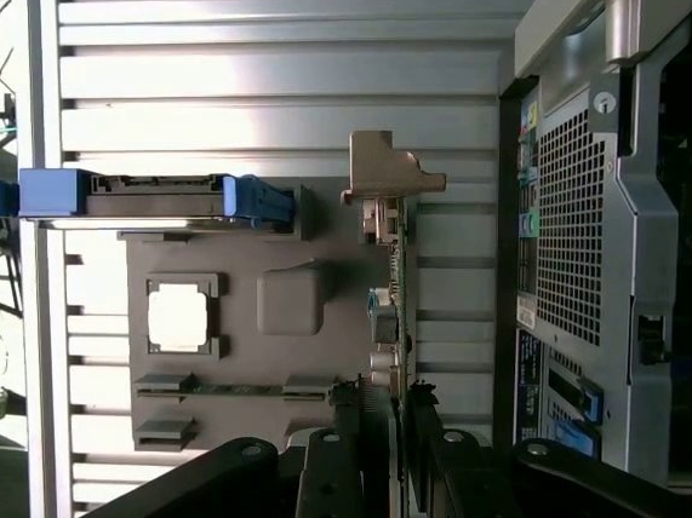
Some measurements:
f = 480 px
| camera depth of the point at column 23, row 459 | 128.1cm |
| depth of the point at column 449, row 211 | 35.2cm |
| camera range to the point at column 478, row 257 | 35.2cm |
